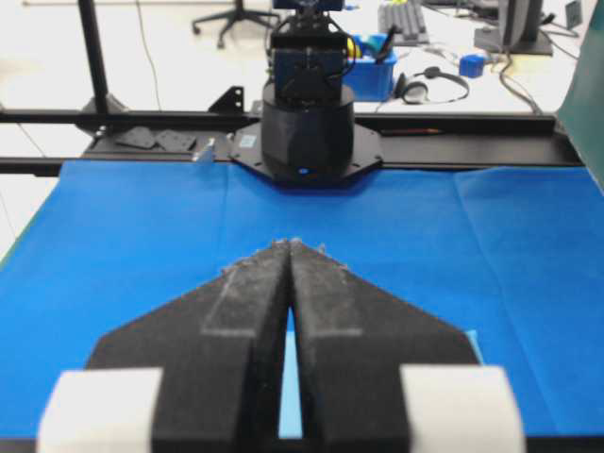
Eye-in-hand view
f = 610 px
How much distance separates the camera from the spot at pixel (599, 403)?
About 342 mm.
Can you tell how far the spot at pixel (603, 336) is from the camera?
About 387 mm.
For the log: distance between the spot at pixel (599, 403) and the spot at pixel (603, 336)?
About 59 mm.
